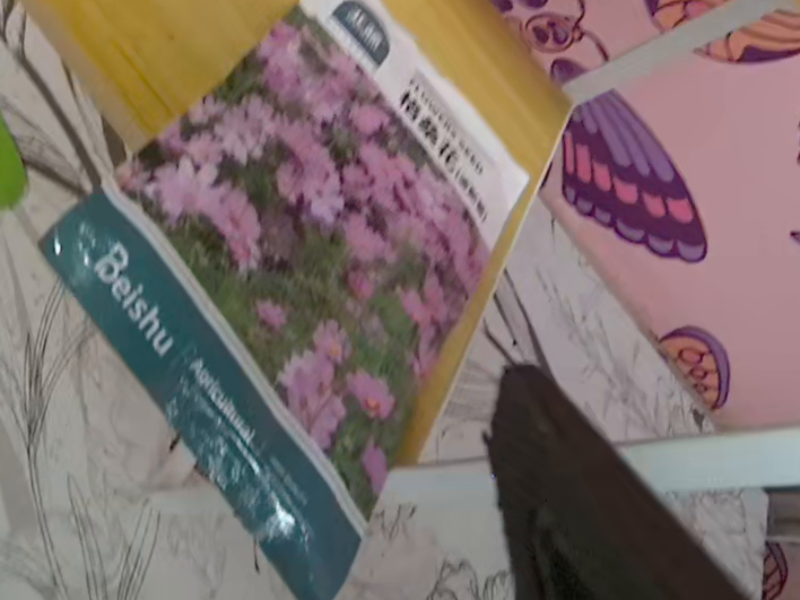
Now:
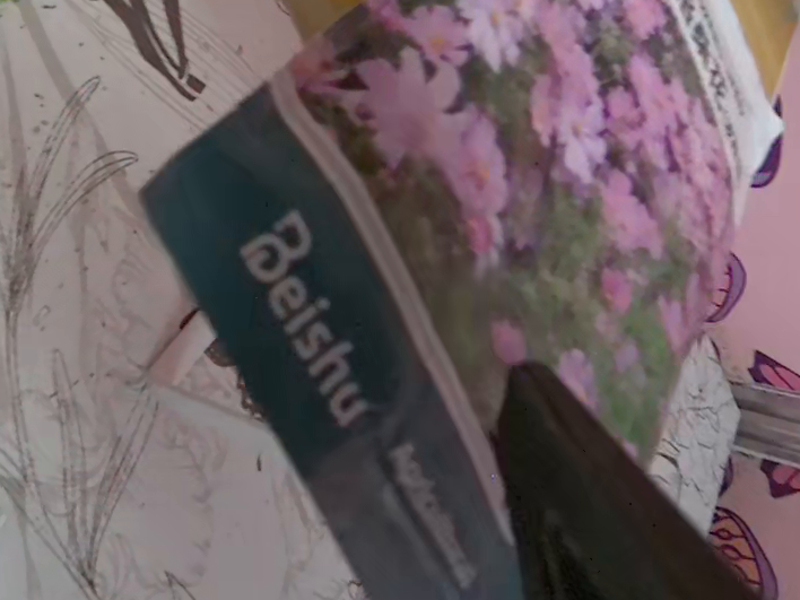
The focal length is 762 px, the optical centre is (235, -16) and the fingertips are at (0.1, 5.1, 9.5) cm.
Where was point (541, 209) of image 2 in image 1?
[294, 239]
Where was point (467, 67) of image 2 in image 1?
[222, 163]
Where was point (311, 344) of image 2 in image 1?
[137, 312]
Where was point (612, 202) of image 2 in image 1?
[352, 232]
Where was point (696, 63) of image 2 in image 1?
[422, 143]
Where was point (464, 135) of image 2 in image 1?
[223, 198]
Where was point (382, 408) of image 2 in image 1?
[182, 342]
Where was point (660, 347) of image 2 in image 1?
[401, 318]
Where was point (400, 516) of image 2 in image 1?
[203, 405]
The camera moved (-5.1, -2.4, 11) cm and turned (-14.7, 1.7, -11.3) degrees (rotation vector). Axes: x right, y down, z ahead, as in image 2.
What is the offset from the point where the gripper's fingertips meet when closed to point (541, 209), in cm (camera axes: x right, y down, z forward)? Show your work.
Match in image 1: (294, 239)
Lens distortion: small
Corrected for the turn = (294, 239) rotated by (14.7, -1.7, 11.3) degrees = (239, 40)
Disparity in x = 239 − 541 = -302 px
Pixels from centre = 239 − 235 = 4 px
Depth = (focal length × move right − pixels from centre × move ahead) ÷ disparity = (762 × (-5.1) − 4 × 11) ÷ (-302) = (-3886.2 − 44) ÷ (-302) = -3930.2 ÷ (-302) = 13.0 cm
Right of the camera ≈ 5.2 cm
Down from the camera ≈ 3.6 cm
From the fingertips = (right, down, depth) − fingertips = (5.2, 3.6, 13.0) − (0.1, 5.1, 9.5) = (5.1, -1.5, 3.5) cm
If I closed now, would that point be between the fingertips? no
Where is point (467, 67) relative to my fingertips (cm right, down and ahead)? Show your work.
Match in image 1: (222, 163)
Lens distortion: small
Corrected for the turn = (222, 163) rotated by (14.7, -1.7, 11.3) degrees = (185, -42)
Disparity in x = 185 − 467 = -282 px
Pixels from centre = 185 − 235 = -50 px
Depth = (focal length × move right − pixels from centre × move ahead) ÷ disparity = (762 × (-5.1) − (-50) × 11) ÷ (-282) = (-3886.2 − (-550)) ÷ (-282) = -3336.2 ÷ (-282) = 11.8 cm
Right of the camera = (x − centre x) × depth ÷ focal length = (467 − 235) × 11.8 ÷ 762 = 3.6 cm
Down from the camera = (y − centre y) × depth ÷ focal length = (67 − (-16)) × 11.8 ÷ 762 = 1.3 cm
From the fingertips = (right, down, depth) − fingertips = (3.6, 1.3, 11.8) − (0.1, 5.1, 9.5) = (3.5, -3.8, 2.3) cm
If I closed now, would that point be between the fingertips? no
